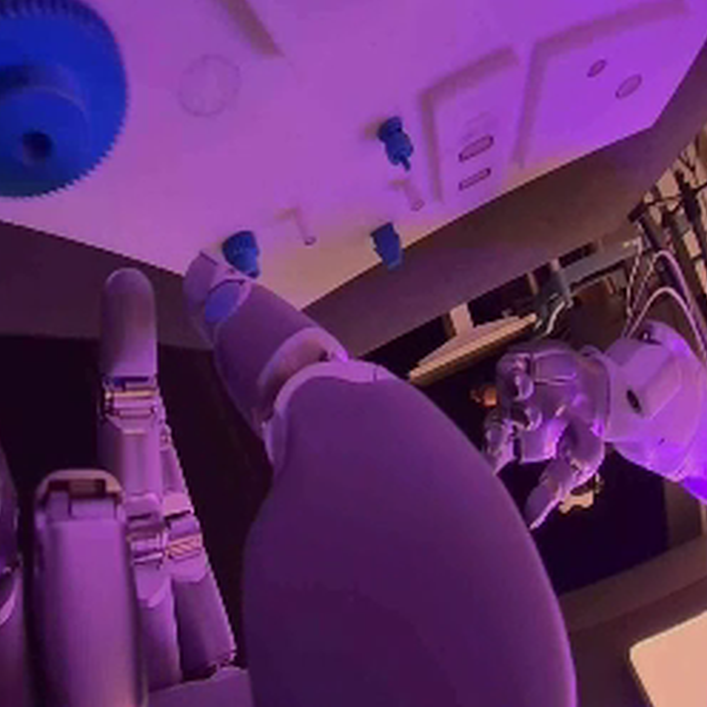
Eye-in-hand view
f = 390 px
How far away does the gear at <24, 89> sit from the point where this was shot? Report lengths in cm. No need to be exact.
Answer: 7 centimeters
Could you figure out which of the point at <525, 181> and the point at <474, 69> is farther away?
Answer: the point at <525, 181>
How far back from the lens is the point at <283, 101>? Report lengths in cm. No need to be exact.
Answer: 15 centimeters
How much distance separates the camera from the point at <443, 246>? Report lengths in cm. No need to be exact.
Answer: 40 centimeters
Let me know whether the point at <354, 263> is farther from the camera than 20 centimeters. Yes or no?
Answer: yes
Is the point at <434, 226> set back farther from the camera than the point at <366, 152>? Yes or no?
Answer: yes
Determine the distance from the gear at <24, 89> to the point at <474, 69>. Report lengths in cm. No need to be exact.
Answer: 19 centimeters
